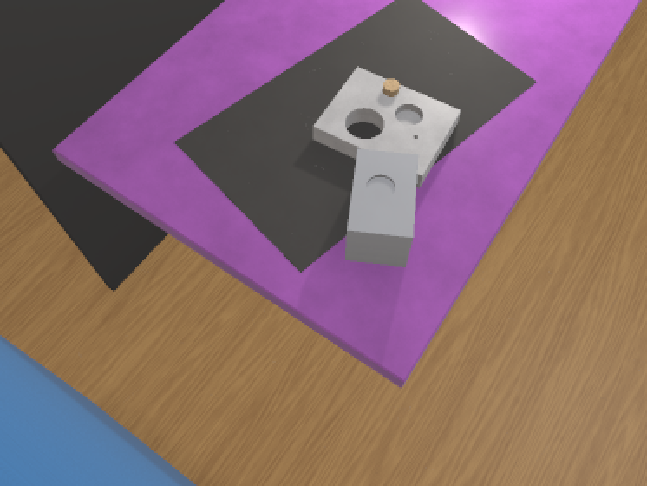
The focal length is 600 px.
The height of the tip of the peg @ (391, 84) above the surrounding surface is 13 mm.
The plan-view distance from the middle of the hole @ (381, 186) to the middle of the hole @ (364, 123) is 134 mm.
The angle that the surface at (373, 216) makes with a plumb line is 90°.
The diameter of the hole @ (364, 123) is 54 mm.
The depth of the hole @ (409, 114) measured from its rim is 13 mm.
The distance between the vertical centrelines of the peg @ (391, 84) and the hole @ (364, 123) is 70 mm.
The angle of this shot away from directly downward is 28°.
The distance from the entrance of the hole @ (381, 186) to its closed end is 4 mm.
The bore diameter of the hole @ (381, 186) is 35 mm.
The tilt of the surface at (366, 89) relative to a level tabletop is 0°.
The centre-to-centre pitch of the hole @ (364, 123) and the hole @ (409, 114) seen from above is 64 mm.
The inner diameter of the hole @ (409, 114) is 38 mm.
